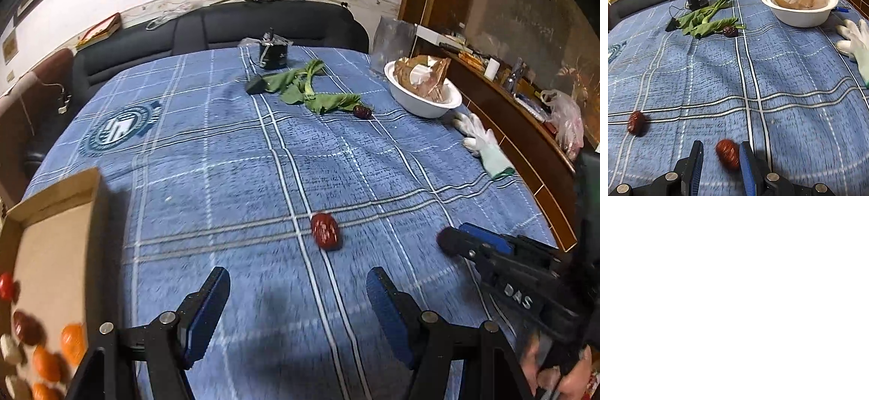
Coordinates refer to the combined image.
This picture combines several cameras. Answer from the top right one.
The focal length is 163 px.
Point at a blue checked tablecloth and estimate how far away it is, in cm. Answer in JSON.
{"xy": [802, 79], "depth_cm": 17.2}
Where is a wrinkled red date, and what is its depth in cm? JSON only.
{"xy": [728, 155], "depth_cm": 12.8}
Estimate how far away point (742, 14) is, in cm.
31.9
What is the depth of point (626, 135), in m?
0.183
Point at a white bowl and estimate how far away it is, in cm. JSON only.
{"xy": [802, 12], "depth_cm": 19.4}
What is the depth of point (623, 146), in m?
0.173
